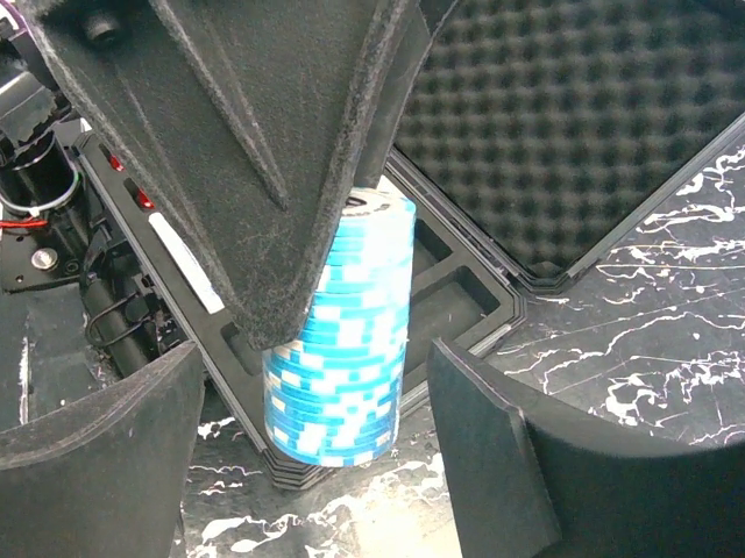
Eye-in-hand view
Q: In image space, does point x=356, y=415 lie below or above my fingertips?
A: below
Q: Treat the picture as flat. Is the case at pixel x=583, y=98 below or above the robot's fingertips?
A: above
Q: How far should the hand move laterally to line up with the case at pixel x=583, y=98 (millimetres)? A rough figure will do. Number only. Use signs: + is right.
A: +192
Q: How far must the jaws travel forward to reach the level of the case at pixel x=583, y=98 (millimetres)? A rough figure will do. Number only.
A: 248
